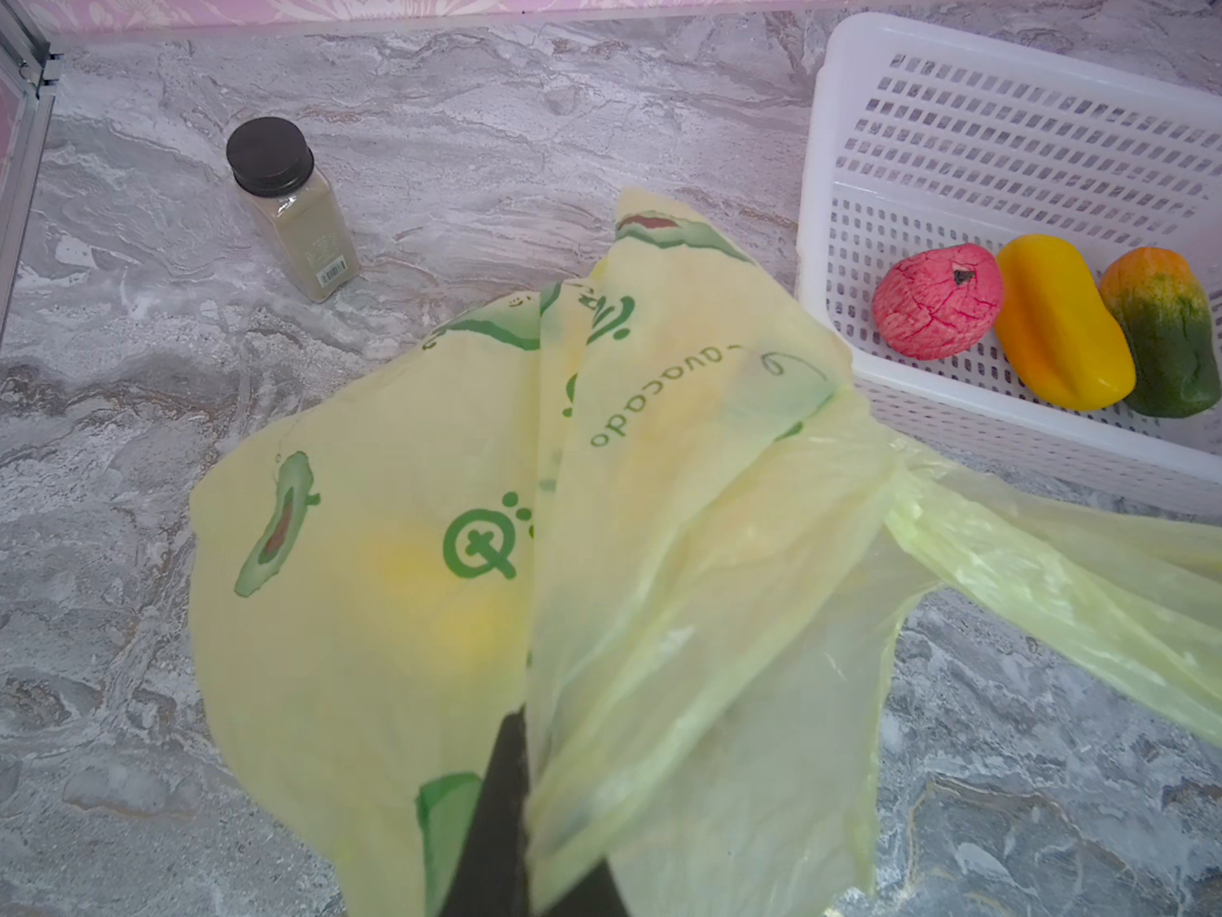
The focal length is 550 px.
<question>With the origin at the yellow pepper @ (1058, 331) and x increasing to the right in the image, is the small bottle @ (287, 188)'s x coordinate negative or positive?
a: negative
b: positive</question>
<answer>a</answer>
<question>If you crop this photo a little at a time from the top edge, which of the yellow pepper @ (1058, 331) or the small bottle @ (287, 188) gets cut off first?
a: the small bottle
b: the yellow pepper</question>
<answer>a</answer>
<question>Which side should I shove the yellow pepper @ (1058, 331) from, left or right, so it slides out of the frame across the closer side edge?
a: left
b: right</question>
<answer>a</answer>
